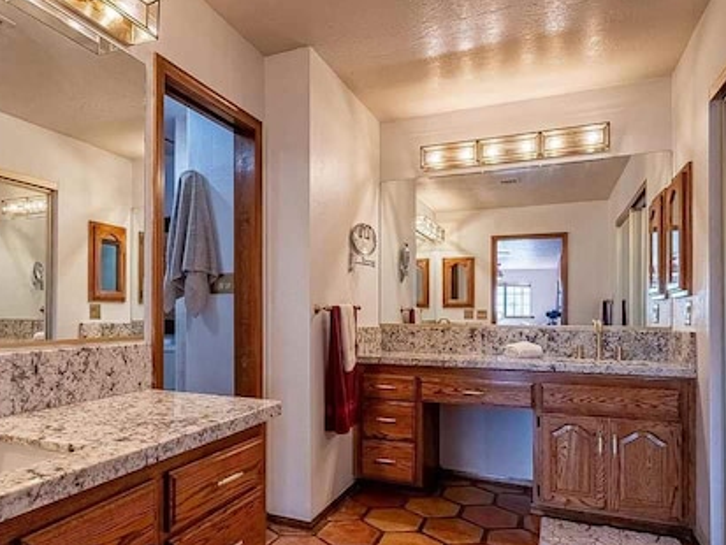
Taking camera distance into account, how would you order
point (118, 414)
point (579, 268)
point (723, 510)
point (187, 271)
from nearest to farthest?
point (118, 414)
point (723, 510)
point (187, 271)
point (579, 268)

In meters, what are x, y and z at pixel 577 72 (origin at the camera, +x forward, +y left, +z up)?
(2.98, -1.11, 1.05)

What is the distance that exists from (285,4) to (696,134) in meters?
1.89

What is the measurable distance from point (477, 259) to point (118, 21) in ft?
7.80

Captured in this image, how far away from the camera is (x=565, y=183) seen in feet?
10.7

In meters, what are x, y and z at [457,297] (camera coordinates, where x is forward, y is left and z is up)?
(3.38, -0.58, -0.16)

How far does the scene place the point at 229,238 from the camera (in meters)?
2.69

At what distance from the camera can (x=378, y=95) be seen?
3.19 m

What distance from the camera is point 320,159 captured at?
270 cm

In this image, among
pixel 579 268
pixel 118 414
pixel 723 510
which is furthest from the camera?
pixel 579 268

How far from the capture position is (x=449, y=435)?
3.38 m

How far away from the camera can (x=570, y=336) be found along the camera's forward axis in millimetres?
3153

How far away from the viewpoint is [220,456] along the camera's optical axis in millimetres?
1337

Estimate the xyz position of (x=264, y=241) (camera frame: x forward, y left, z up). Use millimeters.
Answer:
(2600, 496, 151)

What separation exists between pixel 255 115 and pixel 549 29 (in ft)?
4.59

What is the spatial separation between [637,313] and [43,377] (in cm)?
290

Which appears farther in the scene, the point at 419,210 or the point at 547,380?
the point at 419,210

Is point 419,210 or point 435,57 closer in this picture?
point 435,57

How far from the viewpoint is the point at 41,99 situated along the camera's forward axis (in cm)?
153

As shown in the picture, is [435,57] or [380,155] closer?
[435,57]

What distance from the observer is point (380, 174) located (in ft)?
11.8

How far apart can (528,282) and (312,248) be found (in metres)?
1.42

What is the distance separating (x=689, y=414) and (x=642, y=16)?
1769 millimetres
